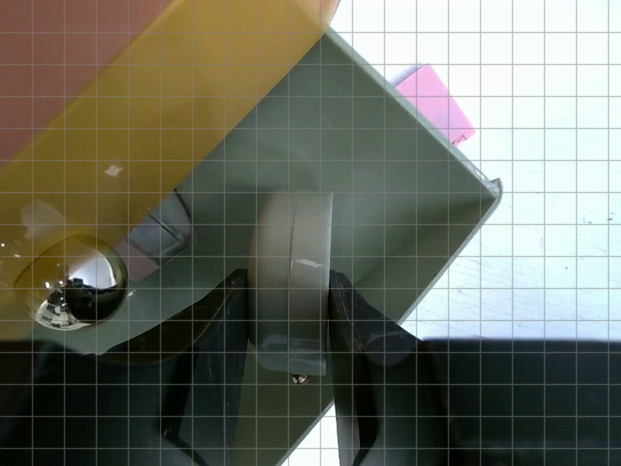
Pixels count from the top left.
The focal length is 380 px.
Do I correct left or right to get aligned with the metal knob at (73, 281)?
Left
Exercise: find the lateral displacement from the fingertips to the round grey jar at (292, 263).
0.2 cm to the right
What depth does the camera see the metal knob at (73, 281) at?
8.3 cm
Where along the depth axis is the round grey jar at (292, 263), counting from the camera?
12.8 cm
